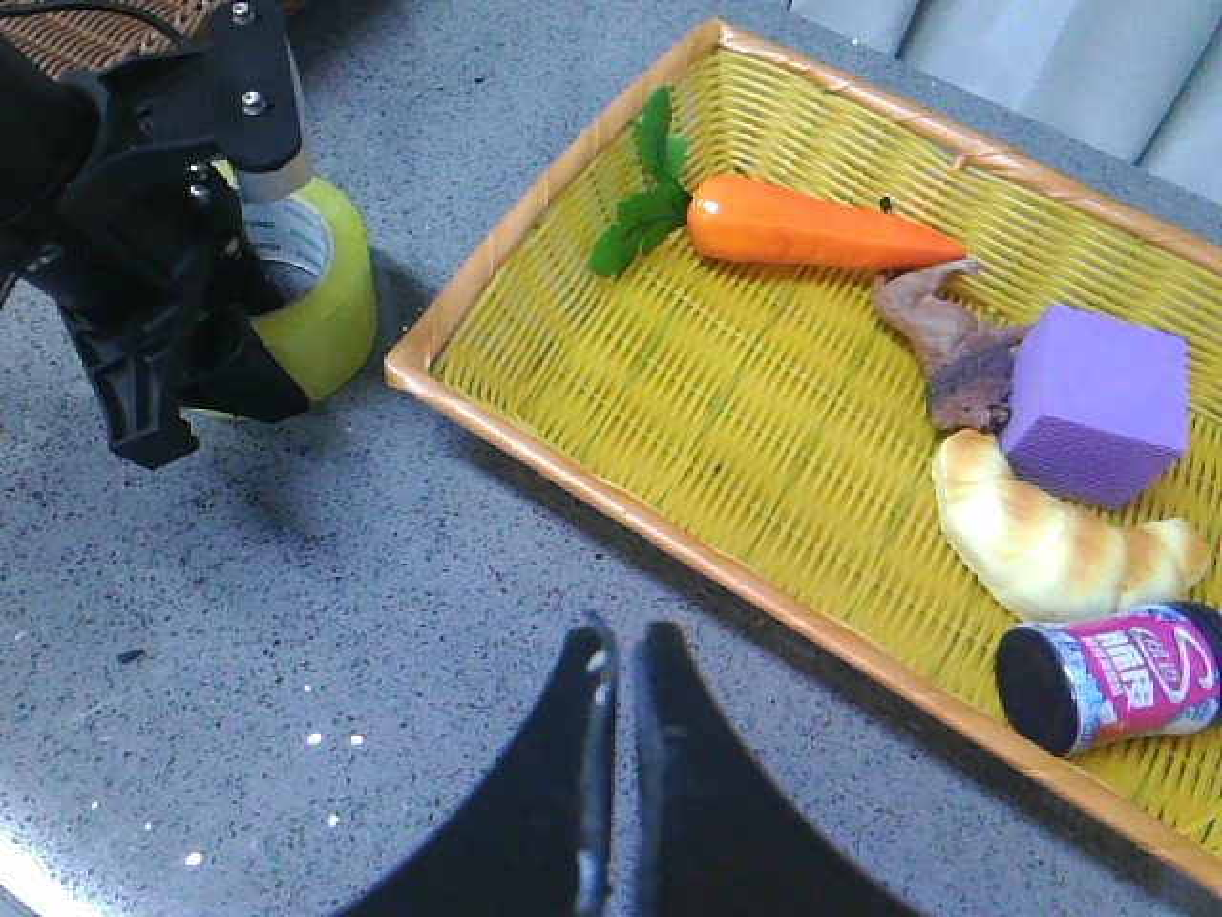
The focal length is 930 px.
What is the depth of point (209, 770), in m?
0.336
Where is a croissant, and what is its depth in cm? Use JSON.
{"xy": [1049, 547], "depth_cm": 37.4}
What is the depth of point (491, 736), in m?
0.354
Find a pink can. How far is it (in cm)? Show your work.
Pixel: (1117, 679)
Edge pixels: (1104, 619), (1121, 738)
Size in pixels = sqrt((1121 - 1104)**2 + (738 - 619)**2) = 120 px
Physical size ~ 4.2 cm
Depth = focal length * physical size / size in pixels = 930 * 4.2 / 120 = 32.5 cm
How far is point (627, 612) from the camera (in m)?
0.387
